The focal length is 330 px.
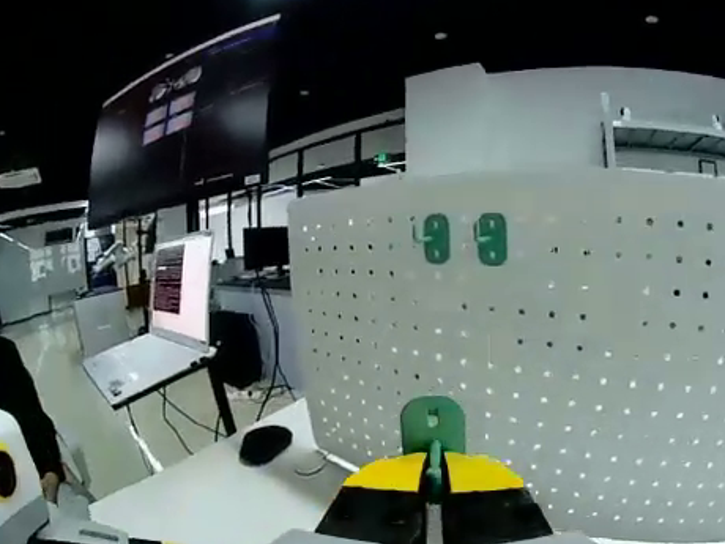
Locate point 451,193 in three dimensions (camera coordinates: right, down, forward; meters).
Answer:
(0.076, -0.070, 0.278)

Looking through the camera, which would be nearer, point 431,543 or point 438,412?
point 438,412

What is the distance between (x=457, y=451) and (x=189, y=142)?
0.67 meters

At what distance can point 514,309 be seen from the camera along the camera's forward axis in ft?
0.83

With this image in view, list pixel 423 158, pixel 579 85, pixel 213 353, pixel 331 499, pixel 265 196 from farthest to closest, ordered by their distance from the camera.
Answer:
pixel 265 196, pixel 423 158, pixel 579 85, pixel 213 353, pixel 331 499

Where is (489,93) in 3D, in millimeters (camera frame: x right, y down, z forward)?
(1050, -1633, 2535)

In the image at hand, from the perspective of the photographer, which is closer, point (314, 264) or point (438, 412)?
point (438, 412)

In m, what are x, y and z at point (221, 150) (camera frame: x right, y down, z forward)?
(-0.263, -0.219, 0.541)

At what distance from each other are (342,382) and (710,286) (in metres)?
0.40

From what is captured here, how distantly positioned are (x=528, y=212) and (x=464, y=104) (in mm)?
2934

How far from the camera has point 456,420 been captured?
115 mm

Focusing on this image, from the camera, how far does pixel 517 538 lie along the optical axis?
0.05 metres

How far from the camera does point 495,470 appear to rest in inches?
3.18

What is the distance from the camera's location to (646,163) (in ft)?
5.77

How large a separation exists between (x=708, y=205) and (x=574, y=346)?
16.0 centimetres

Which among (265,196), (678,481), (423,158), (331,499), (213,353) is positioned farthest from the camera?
(265,196)

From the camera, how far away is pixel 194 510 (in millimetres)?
324

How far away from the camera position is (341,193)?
364mm

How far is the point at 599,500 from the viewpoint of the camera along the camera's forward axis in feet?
0.66

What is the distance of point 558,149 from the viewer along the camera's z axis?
2.24m

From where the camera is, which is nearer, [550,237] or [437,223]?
[550,237]

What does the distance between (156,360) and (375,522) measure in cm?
71.4

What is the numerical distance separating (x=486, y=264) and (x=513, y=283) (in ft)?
0.09
